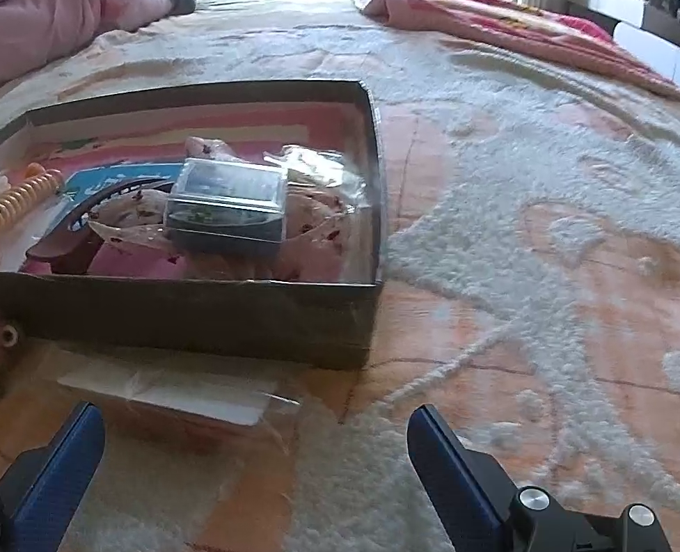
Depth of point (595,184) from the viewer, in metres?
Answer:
0.276 m
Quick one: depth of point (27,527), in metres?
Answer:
0.053 m
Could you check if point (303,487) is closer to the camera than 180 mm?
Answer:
Yes
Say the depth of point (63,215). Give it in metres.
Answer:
0.193 m
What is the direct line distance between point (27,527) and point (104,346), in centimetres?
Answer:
10.1 cm
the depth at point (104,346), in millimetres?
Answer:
145 mm
